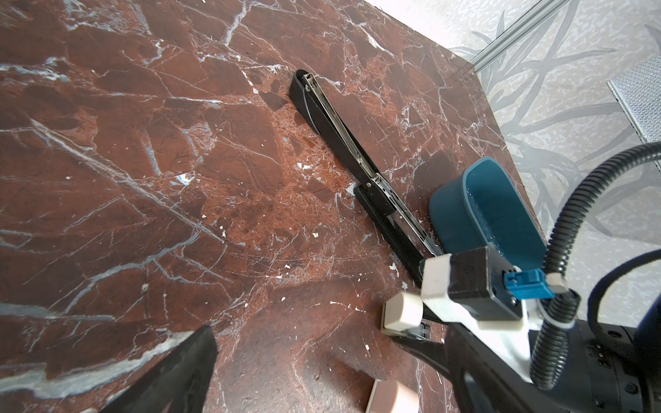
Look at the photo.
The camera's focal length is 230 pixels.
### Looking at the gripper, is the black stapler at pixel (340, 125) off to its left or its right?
right

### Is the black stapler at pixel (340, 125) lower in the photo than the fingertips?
Nope.

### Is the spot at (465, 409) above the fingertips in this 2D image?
Nope.

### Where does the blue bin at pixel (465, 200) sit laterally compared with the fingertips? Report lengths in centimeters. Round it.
17 to the right

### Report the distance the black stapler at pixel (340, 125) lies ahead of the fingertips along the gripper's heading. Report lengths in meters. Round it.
0.21

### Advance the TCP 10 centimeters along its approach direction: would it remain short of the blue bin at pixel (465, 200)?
Yep.

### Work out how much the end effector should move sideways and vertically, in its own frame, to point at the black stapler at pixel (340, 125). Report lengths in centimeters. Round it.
2 to the right / 5 up

